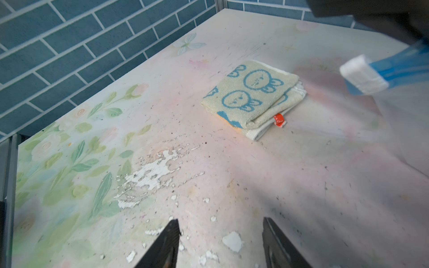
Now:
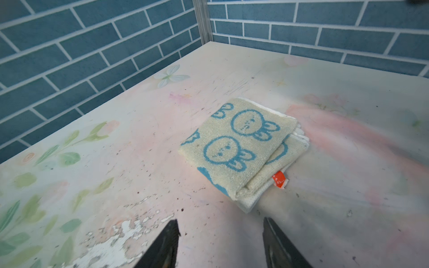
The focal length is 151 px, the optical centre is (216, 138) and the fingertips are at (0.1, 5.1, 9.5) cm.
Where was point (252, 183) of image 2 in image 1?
[258, 119]
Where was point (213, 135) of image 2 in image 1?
[228, 89]
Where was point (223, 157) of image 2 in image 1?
[237, 104]
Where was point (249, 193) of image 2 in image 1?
[255, 125]
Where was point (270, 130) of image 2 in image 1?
[275, 85]
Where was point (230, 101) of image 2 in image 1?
[243, 63]
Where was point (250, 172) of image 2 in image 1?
[257, 112]
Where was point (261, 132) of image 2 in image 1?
[268, 87]
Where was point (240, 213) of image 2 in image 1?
[248, 143]
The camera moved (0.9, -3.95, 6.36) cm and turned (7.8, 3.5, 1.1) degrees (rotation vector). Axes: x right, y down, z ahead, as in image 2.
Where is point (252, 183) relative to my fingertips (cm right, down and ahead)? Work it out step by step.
Same point in image 1: (258, 119)
Lens distortion: small, but non-square pixels can throw off triangulation
Depth by eye ≈ 15.8 cm
Right of the camera ≈ 3.7 cm
Down from the camera ≈ 4.4 cm
Offset = (right, down, depth) − fingertips = (3.7, 4.4, 15.8) − (0.1, 5.1, 9.5) = (3.6, -0.7, 6.3) cm
Would the fingertips close on that exact spot? no
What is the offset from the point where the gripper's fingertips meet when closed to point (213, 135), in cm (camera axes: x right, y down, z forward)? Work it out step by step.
Same point in image 1: (228, 89)
Lens distortion: small, but non-square pixels can throw off triangulation
Depth by eye ≈ 21.5 cm
Right of the camera = (x − centre x) × depth ÷ focal length = (213 − 216) × 21.5 ÷ 151 = -0.4 cm
Down from the camera = (y − centre y) × depth ÷ focal length = (135 − 138) × 21.5 ÷ 151 = -0.4 cm
Offset = (right, down, depth) − fingertips = (-0.4, -0.4, 21.5) − (0.1, 5.1, 9.5) = (-0.5, -5.5, 12.0) cm
Would the fingertips close on that exact spot? no
